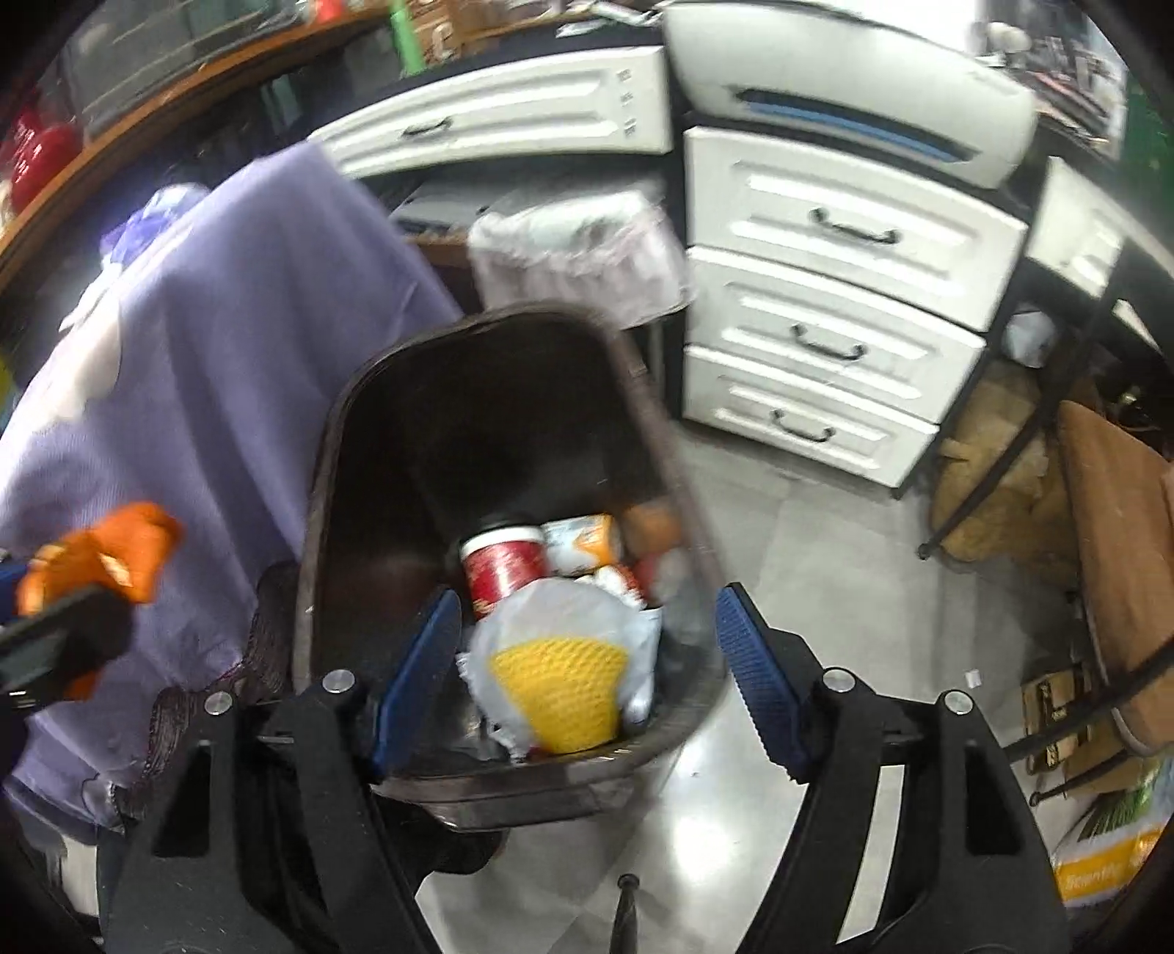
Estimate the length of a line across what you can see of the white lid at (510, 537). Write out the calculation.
Physical span ≈ 8.0 cm
Edges: (459, 550), (541, 530)
Span in pixels = √((541 − 459)² + (550 − 530)²) = 84 px
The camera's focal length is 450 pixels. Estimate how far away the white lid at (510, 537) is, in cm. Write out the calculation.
Distance = focal length × physical span / span in pixels = 450 × 8.0 / 84 = 42.9 cm
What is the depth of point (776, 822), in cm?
48.1
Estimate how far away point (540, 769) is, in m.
0.145
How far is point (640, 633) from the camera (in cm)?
32.6
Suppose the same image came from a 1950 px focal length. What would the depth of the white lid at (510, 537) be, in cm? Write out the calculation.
Distance = focal length × physical span / span in pixels = 1950 × 8.0 / 84 = 185.7 cm
